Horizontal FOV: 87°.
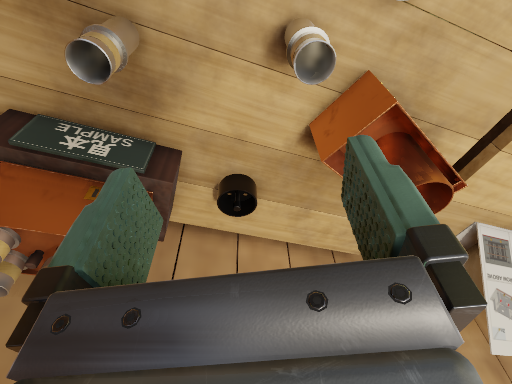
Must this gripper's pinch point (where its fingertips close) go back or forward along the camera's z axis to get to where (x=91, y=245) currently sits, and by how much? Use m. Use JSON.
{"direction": "back", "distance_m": 0.040}

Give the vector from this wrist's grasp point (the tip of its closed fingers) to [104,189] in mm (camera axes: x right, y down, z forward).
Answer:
(-57, 3, -19)

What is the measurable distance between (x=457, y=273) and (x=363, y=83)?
17.01 inches

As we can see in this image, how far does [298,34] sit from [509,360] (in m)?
1.024

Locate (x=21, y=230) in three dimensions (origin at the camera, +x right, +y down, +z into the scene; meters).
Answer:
(-0.324, 0.053, 0.373)

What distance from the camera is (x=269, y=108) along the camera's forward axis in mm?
487

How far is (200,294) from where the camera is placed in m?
0.065

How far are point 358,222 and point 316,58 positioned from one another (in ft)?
1.073

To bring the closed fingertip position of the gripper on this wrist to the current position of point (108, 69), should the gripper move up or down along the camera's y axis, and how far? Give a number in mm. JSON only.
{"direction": "up", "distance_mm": 155}

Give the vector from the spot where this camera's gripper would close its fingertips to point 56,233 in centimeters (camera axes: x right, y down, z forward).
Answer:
(-26.8, 6.1, 24.0)

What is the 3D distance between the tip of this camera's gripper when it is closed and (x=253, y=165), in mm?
448

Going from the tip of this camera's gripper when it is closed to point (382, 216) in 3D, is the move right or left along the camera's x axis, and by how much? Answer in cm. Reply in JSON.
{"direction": "right", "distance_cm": 4.6}

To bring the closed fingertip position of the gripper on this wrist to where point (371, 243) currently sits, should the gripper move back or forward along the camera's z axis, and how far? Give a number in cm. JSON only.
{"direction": "back", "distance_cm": 3.4}

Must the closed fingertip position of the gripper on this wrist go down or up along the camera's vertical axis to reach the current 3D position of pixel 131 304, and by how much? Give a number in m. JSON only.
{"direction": "down", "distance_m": 0.032}

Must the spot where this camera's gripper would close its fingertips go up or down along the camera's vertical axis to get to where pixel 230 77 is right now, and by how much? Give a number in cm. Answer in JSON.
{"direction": "up", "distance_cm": 18.5}

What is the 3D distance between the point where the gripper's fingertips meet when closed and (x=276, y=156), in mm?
438

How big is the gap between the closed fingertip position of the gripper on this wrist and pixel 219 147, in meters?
0.425

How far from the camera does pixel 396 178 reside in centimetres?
9.1

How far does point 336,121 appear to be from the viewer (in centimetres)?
44.1

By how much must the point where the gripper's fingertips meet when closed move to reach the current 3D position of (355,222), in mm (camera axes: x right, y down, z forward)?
(48, 17, -16)
